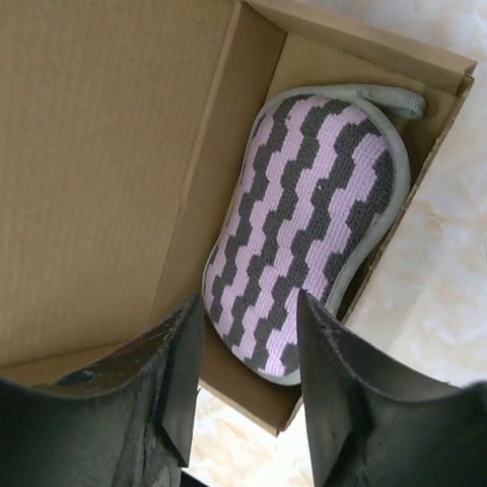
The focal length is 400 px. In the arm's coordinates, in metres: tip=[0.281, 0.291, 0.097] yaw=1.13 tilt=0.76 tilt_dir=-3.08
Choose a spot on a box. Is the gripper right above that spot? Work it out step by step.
Box: pixel (95, 119)
Spot straight below the gripper: (292, 269)
Offset right in the picture ~ -0.057 m
Offset up in the picture ~ 0.065 m
Picture right, in the arm's axes = (cos(yaw), sin(yaw)) = (cos(1.13), sin(1.13)) = (0.427, 0.904)
Picture up, in the arm's axes = (-sin(yaw), cos(yaw)) = (-0.904, 0.427)
Move = offset right * picture right + offset up * picture up = -0.057 * (0.427, 0.904) + 0.065 * (-0.904, 0.427) = (-0.083, -0.024) m
Target = tip + move = (0.281, 0.291) + (-0.083, -0.024) = (0.198, 0.267) m
Distance to move = sqrt((-0.083)**2 + (-0.024)**2) = 0.086 m
Lined up (within 0.02 m)? 0.086 >= 0.02, so no
